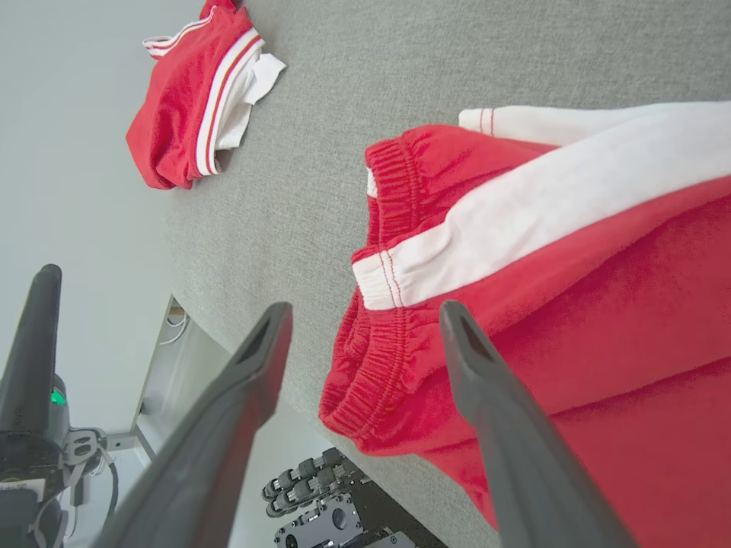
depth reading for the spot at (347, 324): 18.5cm
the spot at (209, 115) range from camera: 30.4cm
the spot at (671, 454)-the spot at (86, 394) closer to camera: the spot at (671, 454)
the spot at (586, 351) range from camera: 11.8cm
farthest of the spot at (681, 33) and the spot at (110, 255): the spot at (110, 255)
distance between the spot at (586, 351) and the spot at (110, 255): 97.4cm
